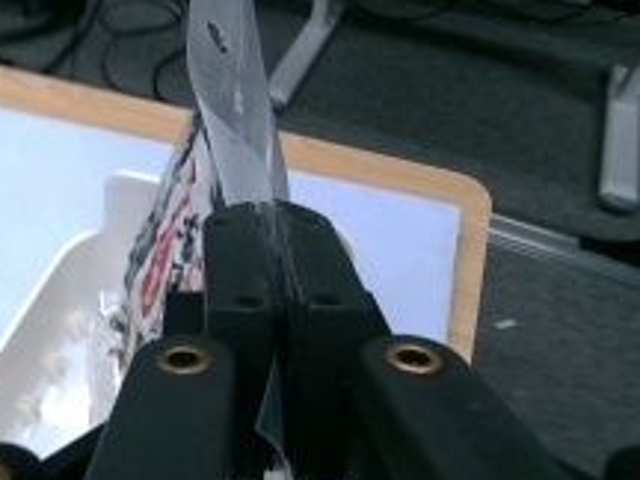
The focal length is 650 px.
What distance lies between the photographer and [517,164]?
142.8 cm

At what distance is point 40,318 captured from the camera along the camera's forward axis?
0.29 meters

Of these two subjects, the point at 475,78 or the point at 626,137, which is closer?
the point at 626,137

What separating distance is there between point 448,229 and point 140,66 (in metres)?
1.27

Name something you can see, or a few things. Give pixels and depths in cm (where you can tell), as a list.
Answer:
- packet (229,69)
- tray (34,354): 29.1 cm

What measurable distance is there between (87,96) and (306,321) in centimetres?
46.1

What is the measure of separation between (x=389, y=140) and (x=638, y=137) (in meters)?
0.51

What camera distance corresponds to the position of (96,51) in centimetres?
152.6

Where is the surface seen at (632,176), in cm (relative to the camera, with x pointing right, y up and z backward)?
(60.1, 12.6, -138.9)

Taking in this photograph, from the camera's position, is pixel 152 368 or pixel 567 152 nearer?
pixel 152 368

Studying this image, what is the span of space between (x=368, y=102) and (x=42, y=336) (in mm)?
1291

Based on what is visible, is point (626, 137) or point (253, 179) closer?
point (253, 179)

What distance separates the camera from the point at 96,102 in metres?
0.48

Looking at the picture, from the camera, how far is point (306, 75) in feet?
5.08

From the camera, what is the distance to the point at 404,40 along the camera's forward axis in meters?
1.69

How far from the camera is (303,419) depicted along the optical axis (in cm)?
8.2

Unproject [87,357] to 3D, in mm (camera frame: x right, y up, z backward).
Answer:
(-120, -61, -319)

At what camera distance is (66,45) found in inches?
60.21
